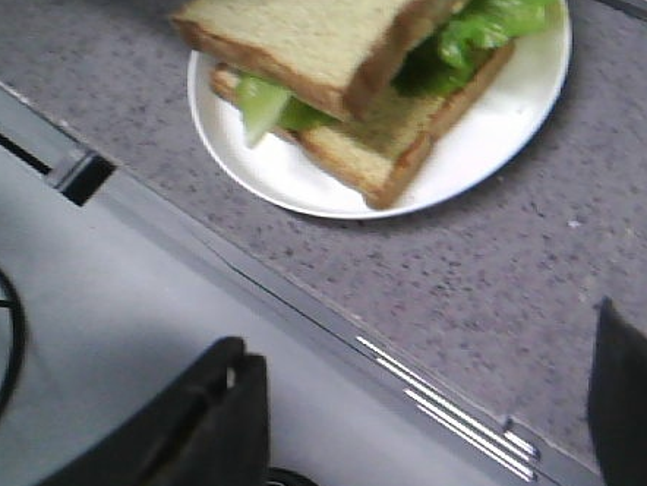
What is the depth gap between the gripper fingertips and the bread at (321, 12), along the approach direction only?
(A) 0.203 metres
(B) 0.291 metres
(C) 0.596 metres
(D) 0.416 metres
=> A
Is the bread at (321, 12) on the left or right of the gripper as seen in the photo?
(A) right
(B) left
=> B
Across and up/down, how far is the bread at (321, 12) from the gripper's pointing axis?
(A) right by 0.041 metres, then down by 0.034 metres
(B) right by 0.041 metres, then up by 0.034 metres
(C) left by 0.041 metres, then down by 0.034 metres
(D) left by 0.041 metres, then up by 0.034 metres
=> D
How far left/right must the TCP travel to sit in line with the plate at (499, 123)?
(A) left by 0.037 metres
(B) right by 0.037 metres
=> B
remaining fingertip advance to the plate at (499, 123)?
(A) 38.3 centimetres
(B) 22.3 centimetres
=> B
